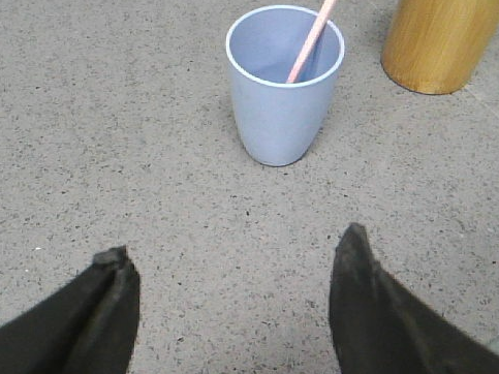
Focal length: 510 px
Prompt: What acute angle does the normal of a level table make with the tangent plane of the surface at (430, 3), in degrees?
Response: 1 deg

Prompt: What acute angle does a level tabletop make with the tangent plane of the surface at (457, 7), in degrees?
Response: 89 deg

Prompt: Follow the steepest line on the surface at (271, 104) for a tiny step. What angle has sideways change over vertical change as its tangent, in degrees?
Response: 7 deg

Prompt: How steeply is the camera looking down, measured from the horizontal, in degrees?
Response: 57 deg

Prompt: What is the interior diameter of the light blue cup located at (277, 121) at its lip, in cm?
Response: 7.2 cm

